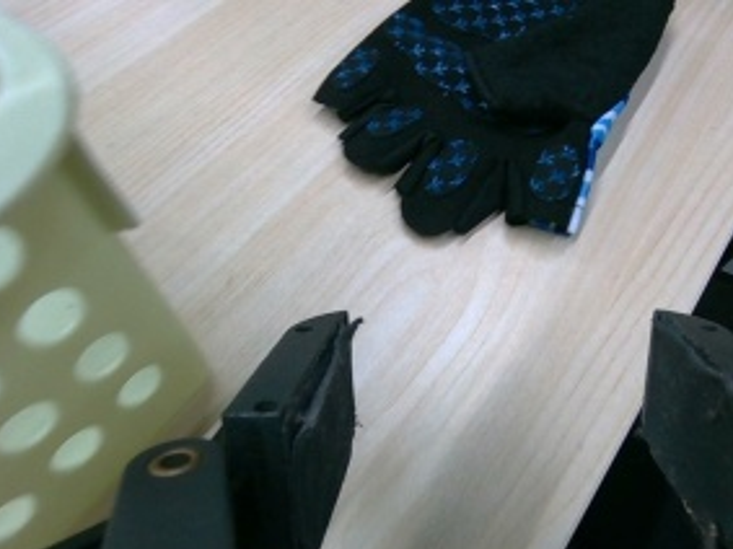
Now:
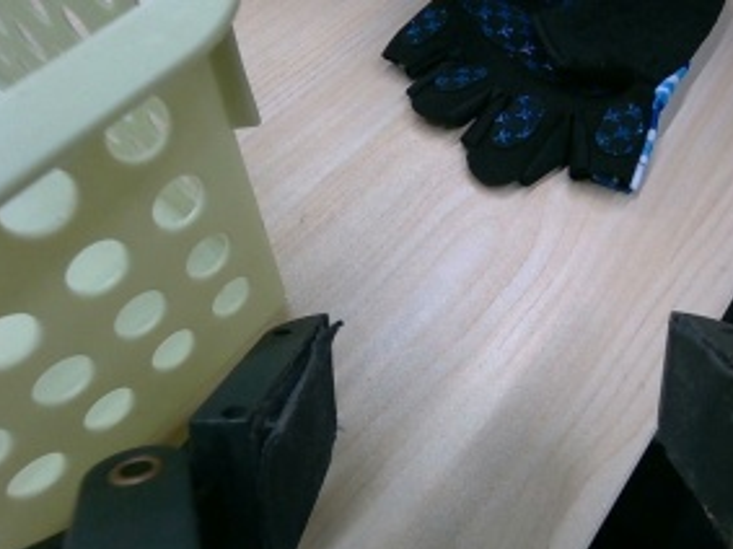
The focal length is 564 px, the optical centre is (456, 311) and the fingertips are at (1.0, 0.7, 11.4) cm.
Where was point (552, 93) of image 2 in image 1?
[487, 134]
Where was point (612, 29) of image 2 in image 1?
[547, 64]
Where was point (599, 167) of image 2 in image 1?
[535, 213]
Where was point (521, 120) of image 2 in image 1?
[454, 166]
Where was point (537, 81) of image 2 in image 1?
[473, 122]
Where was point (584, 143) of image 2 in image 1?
[518, 189]
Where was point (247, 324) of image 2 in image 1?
[163, 408]
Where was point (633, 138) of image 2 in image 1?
[568, 182]
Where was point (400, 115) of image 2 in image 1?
[332, 162]
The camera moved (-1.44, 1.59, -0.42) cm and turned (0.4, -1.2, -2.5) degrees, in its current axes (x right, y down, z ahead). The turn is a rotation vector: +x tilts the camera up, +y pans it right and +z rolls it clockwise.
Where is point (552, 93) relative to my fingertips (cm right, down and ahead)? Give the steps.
In image 1: (487, 134)
Lens distortion: small
With the camera's turn undone = (487, 134) rotated by (-0.4, 1.2, 2.5) degrees = (506, 140)
Shift in y = 140 - 93 = 47 px
Pixels from centre = 140 - 311 = -171 px
Depth = (focal length · move down - pixels from centre · move ahead) / shift = (564 · 1.59 - (-171) · (-0.42)) / 47 = (896.76 - 71.82) / 47 = 824.94 / 47 = 17.6 cm
Right of the camera = (x - centre x) · depth / focal length = (552 - 456) · 17.6 / 564 = 3.0 cm
Down from the camera = (y - centre y) · depth / focal length = (93 - 311) · 17.6 / 564 = -6.8 cm
Offset = (right, down, depth) - fingertips = (3.0, -6.8, 17.6) - (1.0, 0.7, 11.4) = (2.0, -7.5, 6.2) cm
Between the fingers? no
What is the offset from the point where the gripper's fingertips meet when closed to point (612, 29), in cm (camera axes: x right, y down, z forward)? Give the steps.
In image 1: (547, 64)
Lens distortion: small
With the camera's turn undone = (547, 64) rotated by (-0.4, 1.2, 2.5) degrees = (569, 72)
Shift in x = 569 - 612 = -43 px
Pixels from centre = 569 - 456 = 113 px
Depth = (focal length · move right - pixels from centre · move ahead) / shift = (564 · (-1.44) - 113 · (-0.42)) / (-43) = (-812.16 - (-47.46)) / (-43) = -764.7 / (-43) = 17.8 cm
Right of the camera = (x - centre x) · depth / focal length = (612 - 456) · 17.8 / 564 = 4.9 cm
Down from the camera = (y - centre y) · depth / focal length = (29 - 311) · 17.8 / 564 = -8.9 cm
Offset = (right, down, depth) - fingertips = (4.9, -8.9, 17.8) - (1.0, 0.7, 11.4) = (3.9, -9.6, 6.4) cm
Between the fingers? no
